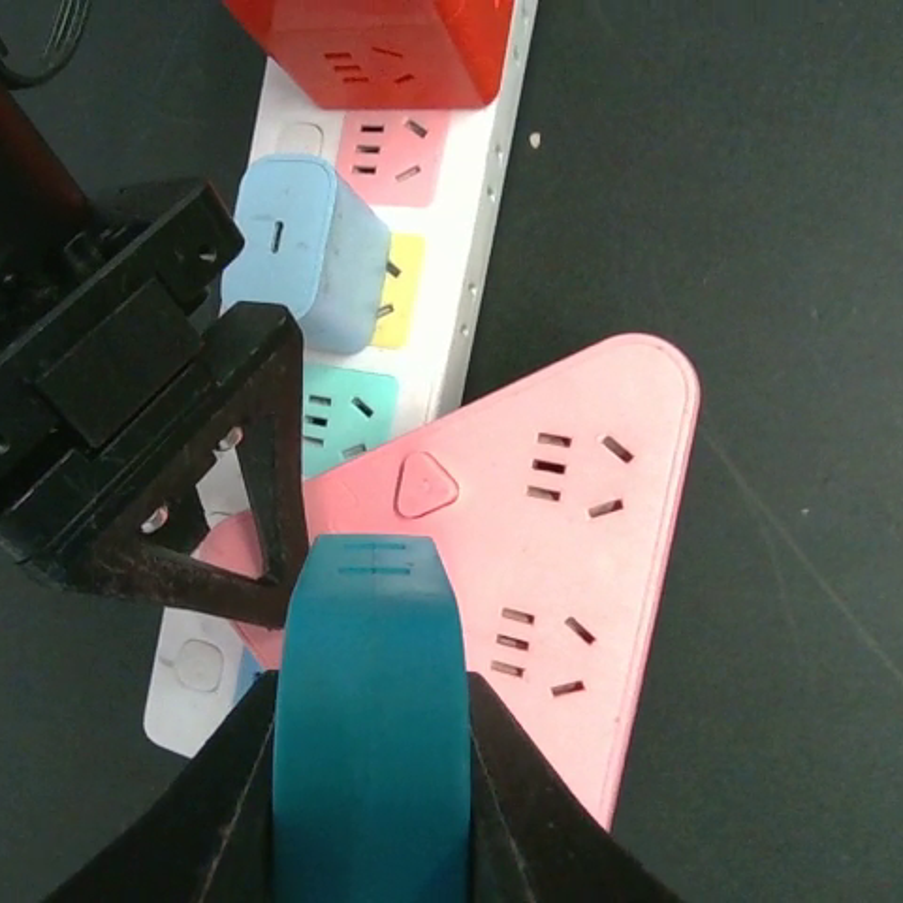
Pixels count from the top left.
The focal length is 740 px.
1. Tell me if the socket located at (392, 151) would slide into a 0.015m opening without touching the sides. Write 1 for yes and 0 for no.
0
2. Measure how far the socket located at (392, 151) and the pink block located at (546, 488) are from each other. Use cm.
Around 11.4cm, point to point.
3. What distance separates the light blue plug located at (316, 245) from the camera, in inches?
Roughly 7.1in from the viewpoint.
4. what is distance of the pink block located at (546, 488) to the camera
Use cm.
The pink block located at (546, 488) sits about 17.1cm away.
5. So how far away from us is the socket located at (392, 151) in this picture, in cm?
It's roughly 21.9cm from the lens.
